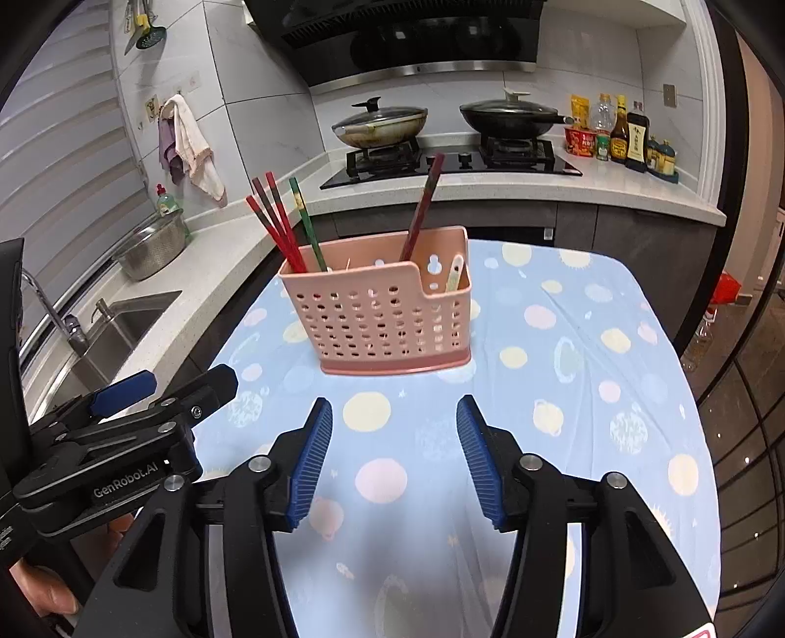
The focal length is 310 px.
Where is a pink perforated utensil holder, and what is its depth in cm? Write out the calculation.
Location: (385, 315)
Opposite edges: (297, 313), (470, 295)
Size in pixels = sqrt((470 - 297)**2 + (313 - 295)**2) = 174 px
Actual size ~ 17.7 cm
Depth = focal length * actual size / size in pixels = 310 * 17.7 / 174 = 31.5 cm
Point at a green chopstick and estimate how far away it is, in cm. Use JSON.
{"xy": [312, 235], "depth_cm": 30.5}
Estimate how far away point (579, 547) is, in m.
0.173
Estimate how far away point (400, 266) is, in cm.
25.5
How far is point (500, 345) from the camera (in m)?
0.356
